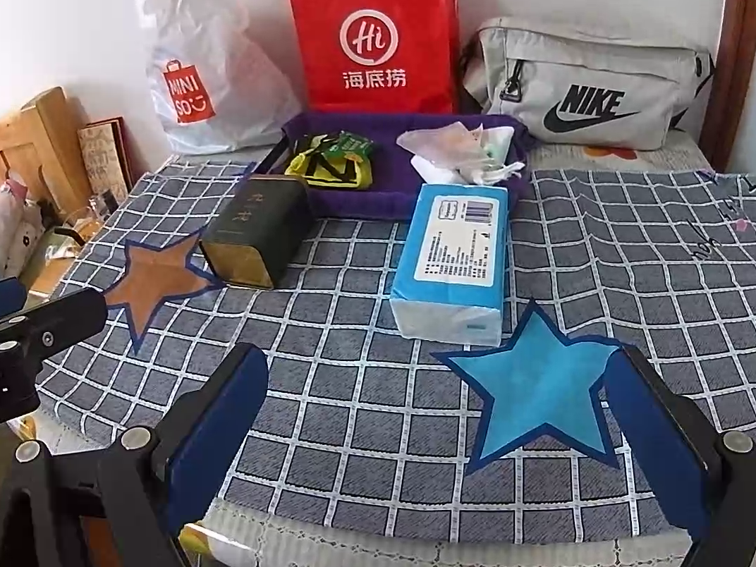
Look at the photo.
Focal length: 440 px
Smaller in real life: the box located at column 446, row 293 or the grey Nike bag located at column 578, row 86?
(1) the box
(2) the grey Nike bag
(1) the box
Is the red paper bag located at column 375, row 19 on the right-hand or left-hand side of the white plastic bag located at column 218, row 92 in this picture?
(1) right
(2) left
(1) right
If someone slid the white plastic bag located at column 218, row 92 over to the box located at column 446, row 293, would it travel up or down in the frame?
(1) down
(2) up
(1) down
